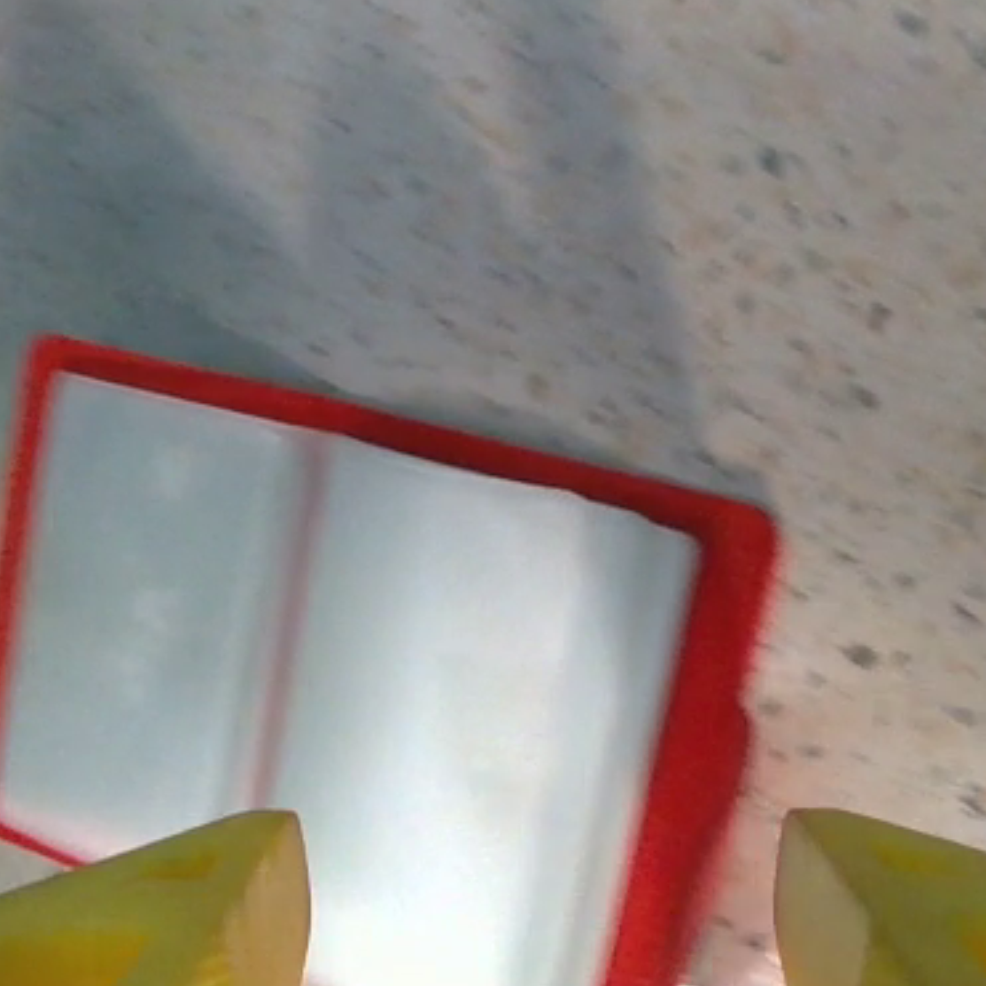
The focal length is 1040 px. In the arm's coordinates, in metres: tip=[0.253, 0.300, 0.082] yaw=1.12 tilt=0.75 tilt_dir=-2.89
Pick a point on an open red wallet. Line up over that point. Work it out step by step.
Open red wallet: pixel (389, 708)
Spot straight below the gripper: (789, 745)
Error right in the image ~ -0.069 m
Error up in the image ~ 0.003 m
Image right, in the arm's axes = (cos(yaw), sin(yaw)) = (cos(1.12), sin(1.12)) = (0.436, 0.900)
Image up, in the arm's axes = (-sin(yaw), cos(yaw)) = (-0.900, 0.436)
Move = error right * image right + error up * image up = -0.069 * (0.436, 0.900) + 0.003 * (-0.900, 0.436) = (-0.033, -0.061) m
New position = tip + move = (0.253, 0.300) + (-0.033, -0.061) = (0.220, 0.239) m
Length of the move = sqrt((-0.033)**2 + (-0.061)**2) = 0.069 m
Lined up before the move (within 0.02 m)? 0.069 >= 0.02, so no
